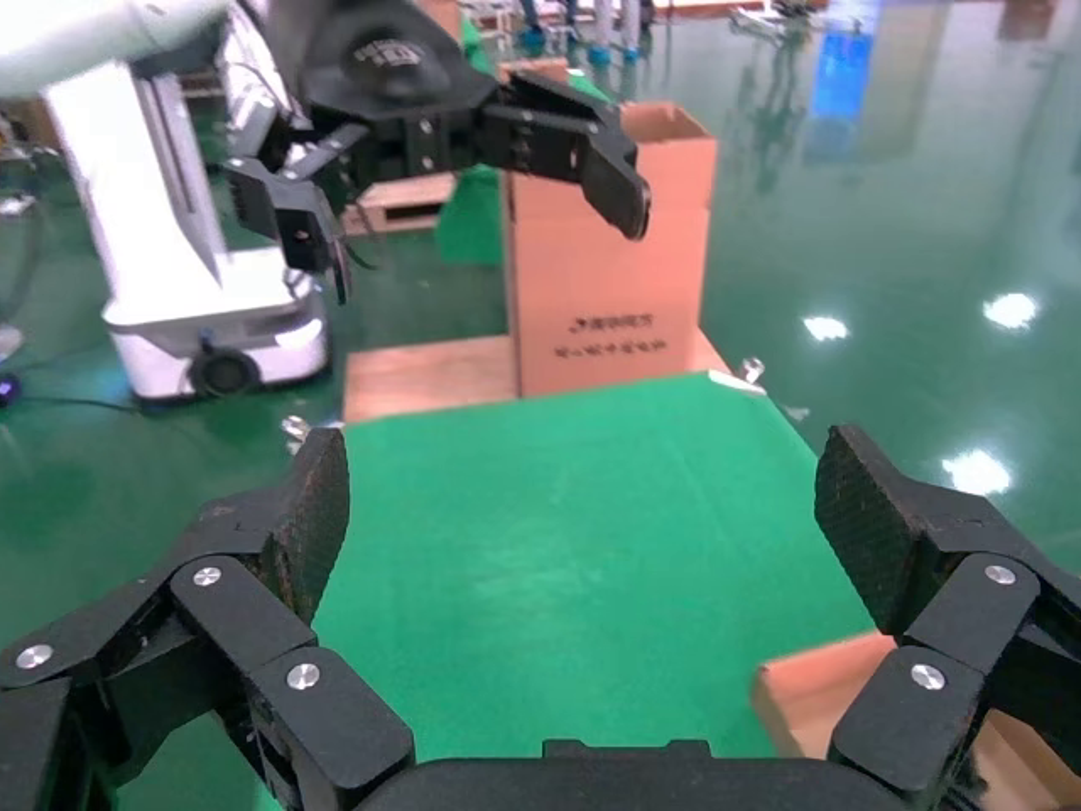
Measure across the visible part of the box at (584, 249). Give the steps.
Physical size ~ 37.8 cm
Endpoints: (505, 255), (707, 241)
Size in pixels = sqrt((707 - 505)**2 + (255 - 241)**2) = 202 px
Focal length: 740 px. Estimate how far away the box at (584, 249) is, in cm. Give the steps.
Distance = focal length * physical size / size in pixels = 740 * 37.8 / 202 = 138.5 cm
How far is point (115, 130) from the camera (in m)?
1.692
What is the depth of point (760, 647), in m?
0.629
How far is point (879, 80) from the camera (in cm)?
409.8
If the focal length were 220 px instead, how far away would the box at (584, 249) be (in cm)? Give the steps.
Distance = focal length * physical size / size in pixels = 220 * 37.8 / 202 = 41.2 cm
